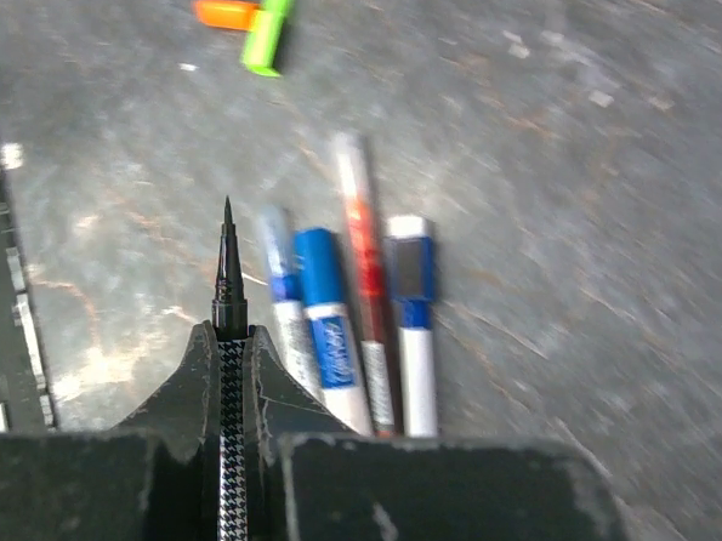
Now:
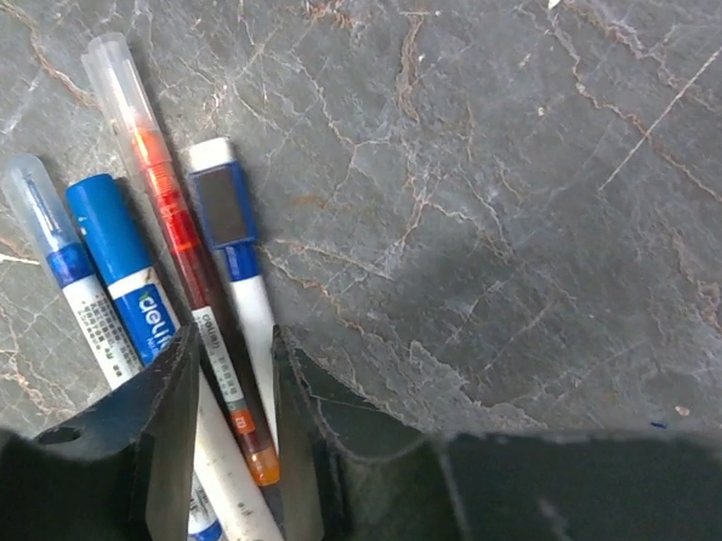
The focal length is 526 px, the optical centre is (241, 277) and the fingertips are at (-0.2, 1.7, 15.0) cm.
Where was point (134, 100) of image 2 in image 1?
[355, 178]
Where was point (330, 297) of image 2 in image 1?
[484, 360]
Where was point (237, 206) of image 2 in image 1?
[420, 270]
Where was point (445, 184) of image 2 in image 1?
[618, 286]
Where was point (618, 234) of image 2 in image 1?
out of view
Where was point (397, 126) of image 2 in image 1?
[576, 226]
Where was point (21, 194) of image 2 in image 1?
[263, 233]
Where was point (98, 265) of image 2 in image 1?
[305, 293]
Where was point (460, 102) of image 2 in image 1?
[647, 214]
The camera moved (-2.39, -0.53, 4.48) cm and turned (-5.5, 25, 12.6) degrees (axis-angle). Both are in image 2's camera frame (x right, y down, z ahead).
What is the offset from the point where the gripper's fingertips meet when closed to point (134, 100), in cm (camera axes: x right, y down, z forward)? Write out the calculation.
Same point in image 1: (355, 178)
Lens distortion: small
Corrected for the turn = (355, 178) rotated by (5.5, -25, -12.6) degrees = (92, 125)
Shift in x = 92 - 134 = -42 px
Pixels from centre = 92 - 241 = -149 px
Depth = (focal length * move right - pixels from centre * move ahead) / shift = (526 * (-2.39) - (-149) * 4.48) / (-42) = (-1257.14 - (-667.52)) / (-42) = -589.62 / (-42) = 14.0 cm
Right of the camera = (x - centre x) * depth / focal length = (134 - 241) * 14.0 / 526 = -2.8 cm
Down from the camera = (y - centre y) * depth / focal length = (100 - 277) * 14.0 / 526 = -4.7 cm
From the fingertips = (right, down, depth) - fingertips = (-2.8, -4.7, 14.0) - (-0.2, 1.7, 15.0) = (-2.6, -6.4, -1.0) cm
Would closing now pinch that exact spot? no
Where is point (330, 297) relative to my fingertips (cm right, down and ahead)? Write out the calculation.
Same point in image 1: (484, 360)
Lens distortion: small
Corrected for the turn = (484, 360) rotated by (5.5, -25, -12.6) degrees = (245, 278)
Shift in x = 245 - 330 = -85 px
Pixels from centre = 245 - 241 = 4 px
Depth = (focal length * move right - pixels from centre * move ahead) / shift = (526 * (-2.39) - 4 * 4.48) / (-85) = (-1257.14 - 17.92) / (-85) = -1275.06 / (-85) = 15.0 cm
Right of the camera = (x - centre x) * depth / focal length = (330 - 241) * 15.0 / 526 = 2.5 cm
Down from the camera = (y - centre y) * depth / focal length = (297 - 277) * 15.0 / 526 = 0.6 cm
From the fingertips = (right, down, depth) - fingertips = (2.5, 0.6, 15.0) - (-0.2, 1.7, 15.0) = (2.7, -1.1, 0.0) cm
Would closing now pinch that exact spot? maybe
